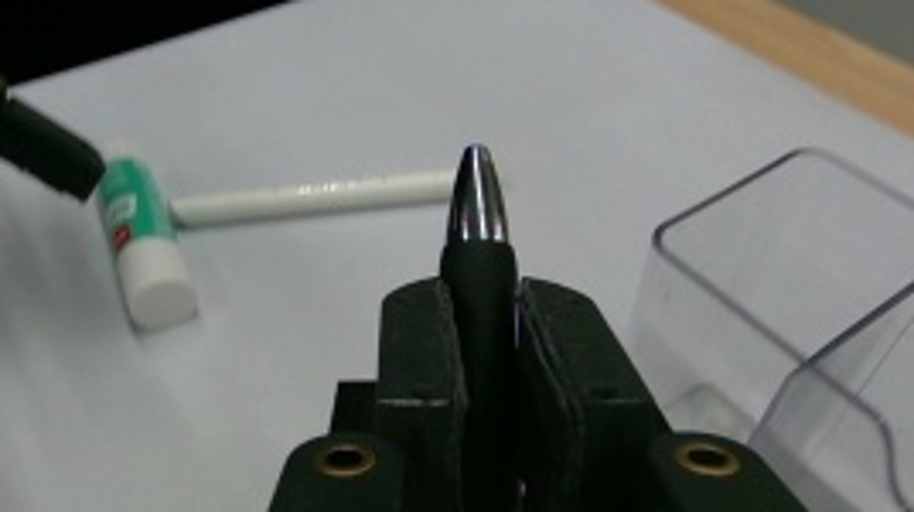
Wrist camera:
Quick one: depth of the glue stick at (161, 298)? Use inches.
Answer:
10.9 inches.
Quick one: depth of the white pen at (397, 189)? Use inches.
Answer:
12.8 inches.
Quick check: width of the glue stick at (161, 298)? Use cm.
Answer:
2.4 centimetres.
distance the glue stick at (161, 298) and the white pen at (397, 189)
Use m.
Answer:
0.110 metres.
